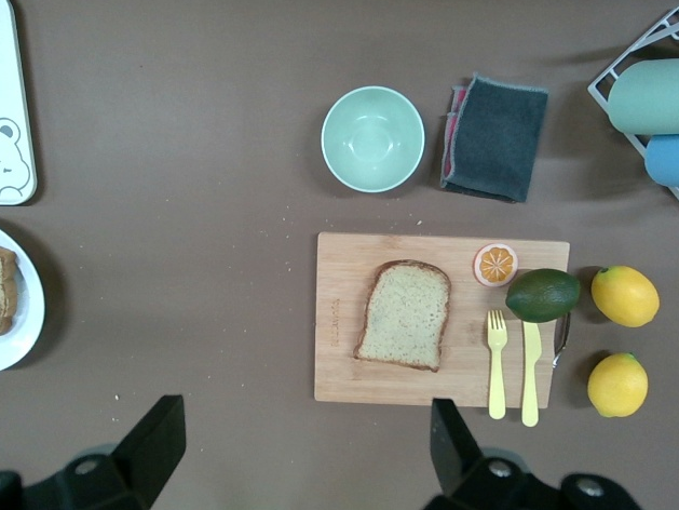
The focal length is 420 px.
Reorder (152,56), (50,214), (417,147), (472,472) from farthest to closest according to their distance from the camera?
(50,214)
(152,56)
(417,147)
(472,472)

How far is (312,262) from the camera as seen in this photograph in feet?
1.866

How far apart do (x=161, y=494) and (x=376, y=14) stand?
75.0 cm

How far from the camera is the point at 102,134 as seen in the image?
545 mm

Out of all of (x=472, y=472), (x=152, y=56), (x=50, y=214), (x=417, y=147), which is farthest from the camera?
(x=50, y=214)

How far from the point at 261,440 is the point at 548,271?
18.23 inches

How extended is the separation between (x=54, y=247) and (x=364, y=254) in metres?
0.428

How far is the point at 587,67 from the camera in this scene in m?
0.518

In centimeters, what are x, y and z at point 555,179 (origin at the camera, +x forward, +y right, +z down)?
(54.2, 28.2, -9.8)

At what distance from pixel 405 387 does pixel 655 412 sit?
1.199 feet

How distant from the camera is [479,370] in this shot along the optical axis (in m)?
0.575

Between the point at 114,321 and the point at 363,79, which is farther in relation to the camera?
the point at 114,321

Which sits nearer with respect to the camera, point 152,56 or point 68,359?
point 152,56

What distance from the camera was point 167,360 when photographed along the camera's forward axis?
598mm

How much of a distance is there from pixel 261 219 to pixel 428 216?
0.726ft

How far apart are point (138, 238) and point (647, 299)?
658mm

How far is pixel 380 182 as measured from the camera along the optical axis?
0.511 m

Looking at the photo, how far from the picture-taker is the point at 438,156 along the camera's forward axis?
21.26 inches

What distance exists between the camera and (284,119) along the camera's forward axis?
536 mm

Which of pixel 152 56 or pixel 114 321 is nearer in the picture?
pixel 152 56

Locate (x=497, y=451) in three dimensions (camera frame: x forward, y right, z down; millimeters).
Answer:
(611, 233, 289)

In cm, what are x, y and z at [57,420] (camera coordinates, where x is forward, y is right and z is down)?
(62.0, -42.2, 24.9)

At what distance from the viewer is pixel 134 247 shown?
22.46 inches
